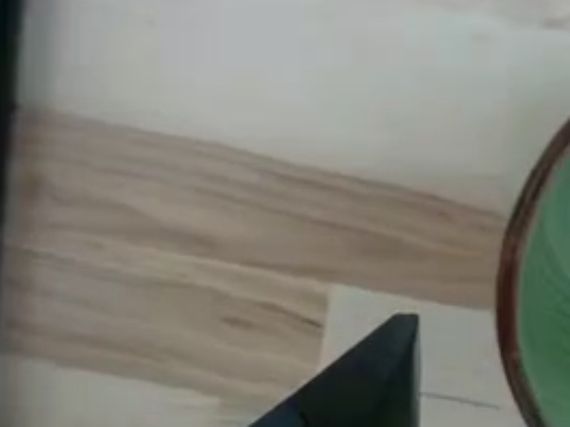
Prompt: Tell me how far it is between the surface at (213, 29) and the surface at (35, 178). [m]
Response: 0.074 m

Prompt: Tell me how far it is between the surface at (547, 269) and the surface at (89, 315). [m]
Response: 0.147 m

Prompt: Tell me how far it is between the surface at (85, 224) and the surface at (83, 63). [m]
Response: 0.050 m

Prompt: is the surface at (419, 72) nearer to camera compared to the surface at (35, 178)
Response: yep

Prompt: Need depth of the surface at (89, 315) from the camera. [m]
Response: 0.245 m

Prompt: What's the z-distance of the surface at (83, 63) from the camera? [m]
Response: 0.234 m

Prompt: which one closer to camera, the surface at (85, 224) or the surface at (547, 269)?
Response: the surface at (547, 269)

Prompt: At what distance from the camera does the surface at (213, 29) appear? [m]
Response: 0.222 m

